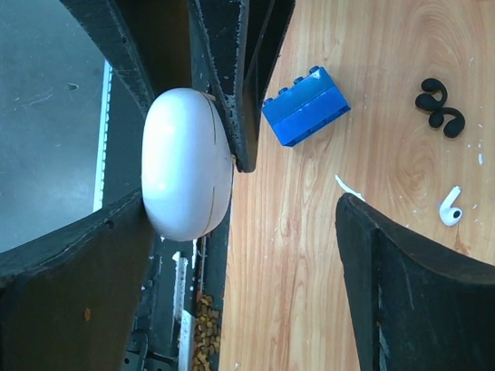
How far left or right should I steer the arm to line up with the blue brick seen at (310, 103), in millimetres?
That's 47 millimetres to the right.
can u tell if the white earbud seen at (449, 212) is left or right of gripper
The white earbud seen at (449, 212)? right.
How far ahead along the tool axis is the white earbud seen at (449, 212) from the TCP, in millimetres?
I'd say 79 millimetres.
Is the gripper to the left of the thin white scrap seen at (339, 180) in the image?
yes
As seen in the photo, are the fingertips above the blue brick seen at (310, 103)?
No.
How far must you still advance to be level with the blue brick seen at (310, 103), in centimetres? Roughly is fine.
15 centimetres or so.
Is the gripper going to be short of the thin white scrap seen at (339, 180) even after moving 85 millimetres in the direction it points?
yes
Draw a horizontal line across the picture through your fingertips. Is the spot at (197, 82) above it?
Yes.
